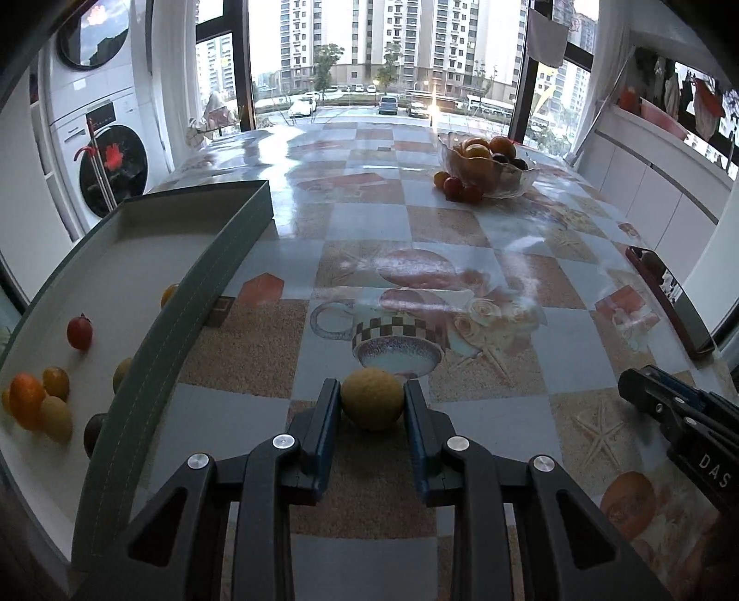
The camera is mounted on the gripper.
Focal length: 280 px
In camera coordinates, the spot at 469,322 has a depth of 16.1 centimetres.
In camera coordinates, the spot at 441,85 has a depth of 176.3 centimetres.
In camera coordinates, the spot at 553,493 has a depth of 5.1 centimetres.
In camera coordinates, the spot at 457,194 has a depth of 27.0 centimetres.
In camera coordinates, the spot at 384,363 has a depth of 14.3 centimetres.
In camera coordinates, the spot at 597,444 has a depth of 10.7 centimetres.
